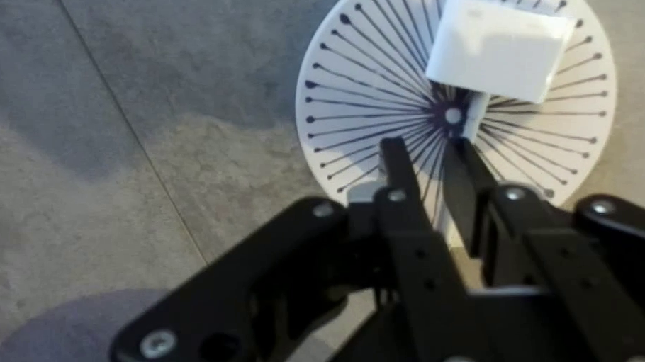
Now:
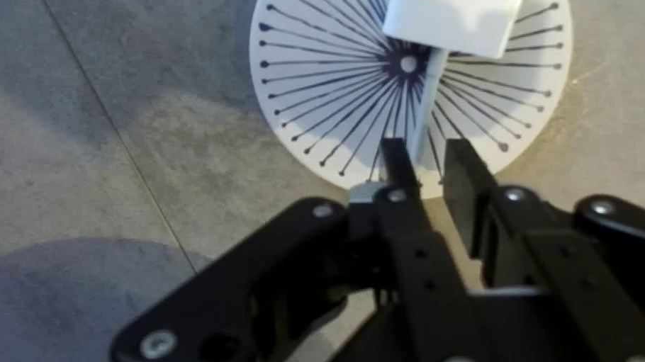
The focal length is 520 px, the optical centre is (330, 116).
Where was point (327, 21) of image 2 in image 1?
[372, 77]
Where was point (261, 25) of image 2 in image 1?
[307, 82]
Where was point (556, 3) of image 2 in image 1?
[599, 53]
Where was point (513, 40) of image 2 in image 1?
[557, 90]
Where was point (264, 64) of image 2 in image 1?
[309, 119]
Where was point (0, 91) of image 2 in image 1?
[51, 151]
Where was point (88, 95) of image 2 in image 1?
[136, 152]
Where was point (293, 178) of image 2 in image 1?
hidden
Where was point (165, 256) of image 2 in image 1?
hidden
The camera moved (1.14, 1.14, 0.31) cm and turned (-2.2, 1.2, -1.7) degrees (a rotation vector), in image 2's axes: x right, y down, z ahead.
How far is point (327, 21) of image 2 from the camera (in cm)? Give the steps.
Same point in image 1: (372, 77)
Lens distortion: small
With the camera's turn undone = (372, 77) rotated by (2.2, -1.2, 1.7) degrees = (363, 58)
Disparity in y = 58 - 21 = 37 px
Pixels from centre = 58 - 116 = -58 px
Depth = (focal length * move down - pixels from centre * move ahead) / disparity = (520 * 1.14 - (-58) * 0.31) / 37 = (592.8 - (-17.98)) / 37 = 610.78 / 37 = 16.5 cm
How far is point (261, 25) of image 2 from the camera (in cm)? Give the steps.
Same point in image 1: (307, 82)
Lens distortion: small
With the camera's turn undone = (307, 82) rotated by (2.2, -1.2, 1.7) degrees = (297, 61)
Disparity in x = 297 - 261 = 36 px
Pixels from centre = 297 - 330 = -33 px
Depth = (focal length * move right - pixels from centre * move ahead) / disparity = (520 * 1.14 - (-33) * 0.31) / 36 = (592.8 - (-10.23)) / 36 = 603.03 / 36 = 16.8 cm
